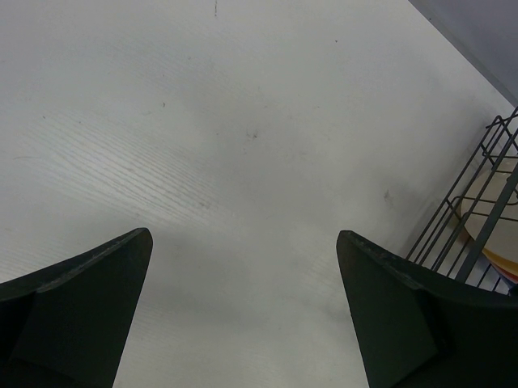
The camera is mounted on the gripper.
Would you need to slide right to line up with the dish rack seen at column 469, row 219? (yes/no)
yes
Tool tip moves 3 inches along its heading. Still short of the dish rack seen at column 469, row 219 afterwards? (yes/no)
yes
